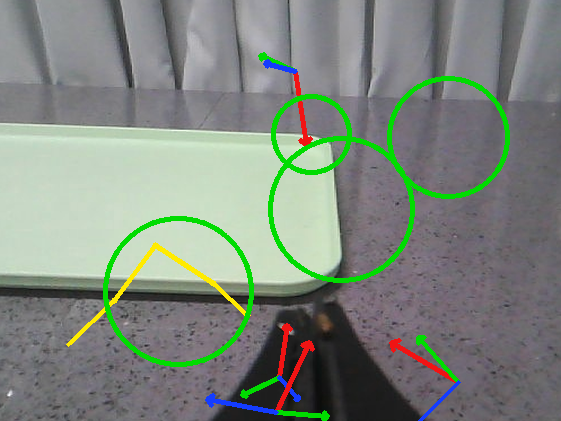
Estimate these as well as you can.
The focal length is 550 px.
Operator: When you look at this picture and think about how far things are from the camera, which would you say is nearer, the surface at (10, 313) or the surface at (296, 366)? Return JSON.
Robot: {"answer": "surface at (296, 366)"}
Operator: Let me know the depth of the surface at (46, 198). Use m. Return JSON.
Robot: {"answer_m": 0.399}
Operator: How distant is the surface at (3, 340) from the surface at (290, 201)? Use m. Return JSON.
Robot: {"answer_m": 0.210}
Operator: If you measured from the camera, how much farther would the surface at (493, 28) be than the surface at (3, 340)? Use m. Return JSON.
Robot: {"answer_m": 0.420}
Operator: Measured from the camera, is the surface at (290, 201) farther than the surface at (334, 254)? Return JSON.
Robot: {"answer": true}
